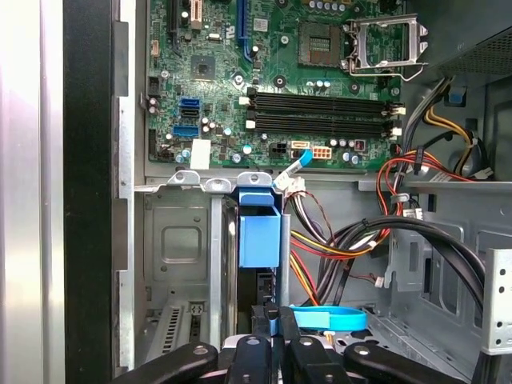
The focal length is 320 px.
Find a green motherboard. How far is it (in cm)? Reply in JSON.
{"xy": [232, 72], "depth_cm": 29.4}
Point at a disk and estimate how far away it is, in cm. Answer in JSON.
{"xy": [260, 232], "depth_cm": 16.0}
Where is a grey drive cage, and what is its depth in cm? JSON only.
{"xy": [216, 272], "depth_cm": 16.2}
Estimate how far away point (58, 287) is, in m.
0.296
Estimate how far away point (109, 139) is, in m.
0.132
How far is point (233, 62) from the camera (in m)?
0.294
